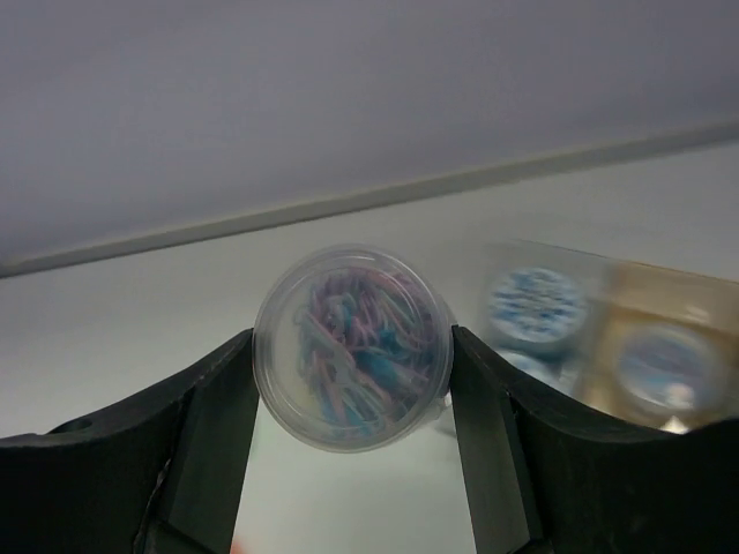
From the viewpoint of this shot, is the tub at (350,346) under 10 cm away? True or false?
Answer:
false
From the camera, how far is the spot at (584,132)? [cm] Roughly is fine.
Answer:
45 cm
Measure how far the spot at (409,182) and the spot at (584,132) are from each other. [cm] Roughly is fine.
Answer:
19 cm
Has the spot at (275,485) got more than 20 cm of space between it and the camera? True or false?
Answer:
true
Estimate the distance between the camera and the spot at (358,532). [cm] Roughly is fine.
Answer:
35 cm
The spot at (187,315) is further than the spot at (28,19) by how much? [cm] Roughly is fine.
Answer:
14 cm
